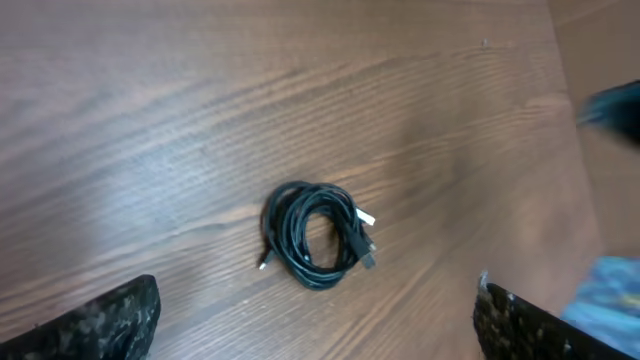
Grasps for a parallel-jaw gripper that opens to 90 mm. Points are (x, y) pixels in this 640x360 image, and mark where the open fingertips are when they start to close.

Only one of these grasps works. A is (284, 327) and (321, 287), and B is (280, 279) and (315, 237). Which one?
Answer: B

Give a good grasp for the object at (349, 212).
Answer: [[278, 277], [314, 239]]

